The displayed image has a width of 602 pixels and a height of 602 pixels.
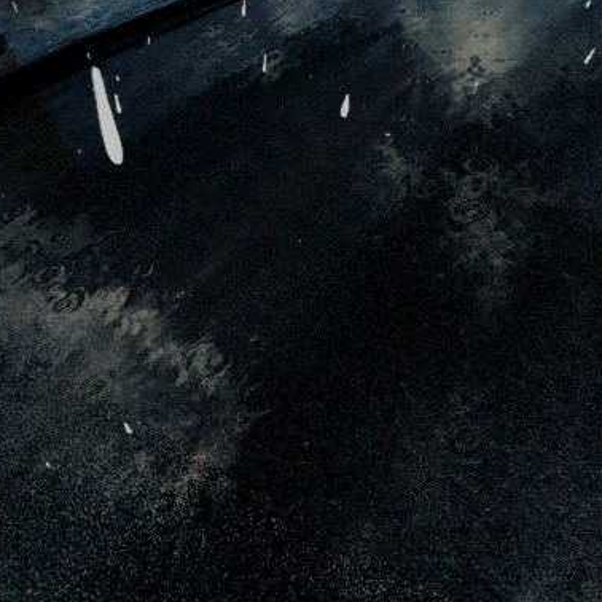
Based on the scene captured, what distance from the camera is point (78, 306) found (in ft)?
14.7

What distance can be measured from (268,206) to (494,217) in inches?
84.2

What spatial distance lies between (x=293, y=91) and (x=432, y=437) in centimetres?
510

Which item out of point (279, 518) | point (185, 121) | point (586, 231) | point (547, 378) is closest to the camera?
point (279, 518)

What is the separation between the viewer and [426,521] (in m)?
2.85

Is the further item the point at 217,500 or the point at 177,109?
the point at 177,109

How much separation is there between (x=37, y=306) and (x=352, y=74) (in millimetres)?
4804

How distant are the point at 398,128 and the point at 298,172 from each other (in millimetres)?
1316

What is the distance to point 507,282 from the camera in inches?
150

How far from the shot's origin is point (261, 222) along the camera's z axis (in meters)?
4.83

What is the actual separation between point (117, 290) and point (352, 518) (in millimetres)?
2778

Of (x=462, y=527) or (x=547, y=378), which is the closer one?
(x=462, y=527)

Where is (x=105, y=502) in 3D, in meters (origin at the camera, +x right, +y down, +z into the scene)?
(-1.15, 1.17, 3.29)

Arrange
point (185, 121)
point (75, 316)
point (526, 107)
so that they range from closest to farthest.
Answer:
point (75, 316)
point (526, 107)
point (185, 121)

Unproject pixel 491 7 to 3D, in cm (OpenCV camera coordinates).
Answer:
(306, -474, 753)

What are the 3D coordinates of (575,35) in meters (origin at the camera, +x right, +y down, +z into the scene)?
(3.79, -3.66, 6.40)

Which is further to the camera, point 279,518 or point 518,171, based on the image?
point 518,171

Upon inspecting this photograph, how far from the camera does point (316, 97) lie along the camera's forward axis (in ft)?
20.9

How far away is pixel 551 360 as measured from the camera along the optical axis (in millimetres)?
3322

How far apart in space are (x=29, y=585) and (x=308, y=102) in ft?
17.9

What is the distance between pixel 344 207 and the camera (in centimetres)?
477

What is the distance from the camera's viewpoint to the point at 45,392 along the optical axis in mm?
3934

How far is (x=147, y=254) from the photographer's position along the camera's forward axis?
4.80 metres
